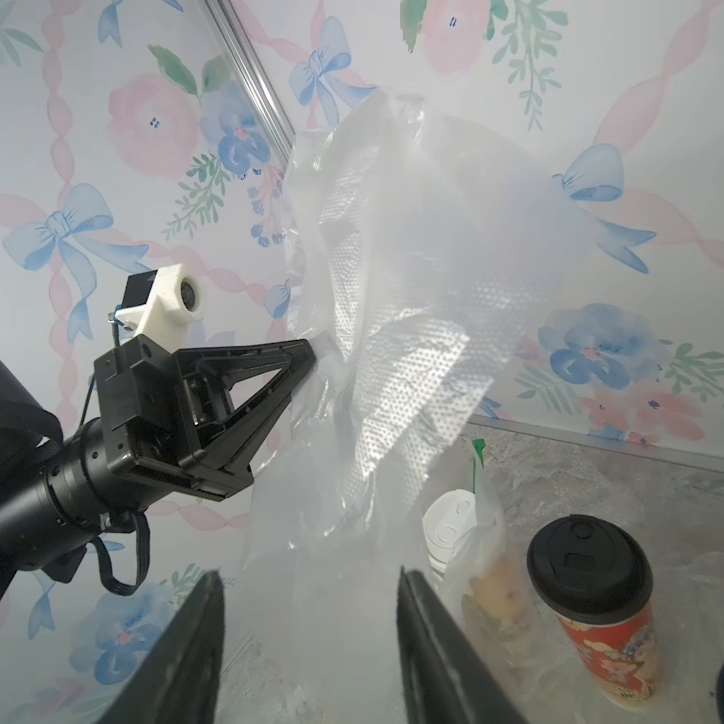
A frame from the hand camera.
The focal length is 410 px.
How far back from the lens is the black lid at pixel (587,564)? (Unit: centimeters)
approx. 33.5 cm
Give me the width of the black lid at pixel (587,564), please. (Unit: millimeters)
approx. 87 mm
